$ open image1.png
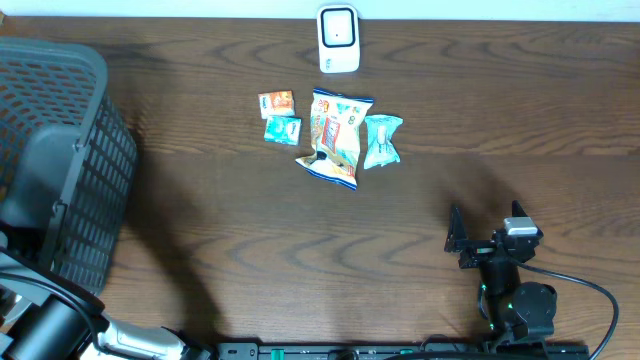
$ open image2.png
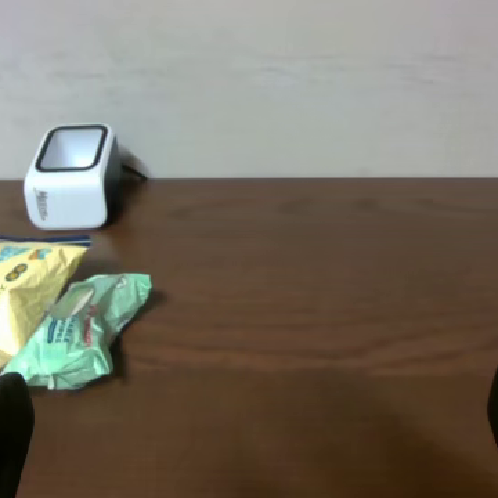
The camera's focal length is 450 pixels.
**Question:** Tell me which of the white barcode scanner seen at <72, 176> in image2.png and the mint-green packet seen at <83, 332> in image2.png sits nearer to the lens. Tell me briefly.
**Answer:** That would be the mint-green packet.

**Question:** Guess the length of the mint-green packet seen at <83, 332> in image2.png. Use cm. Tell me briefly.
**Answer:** 10.8 cm.

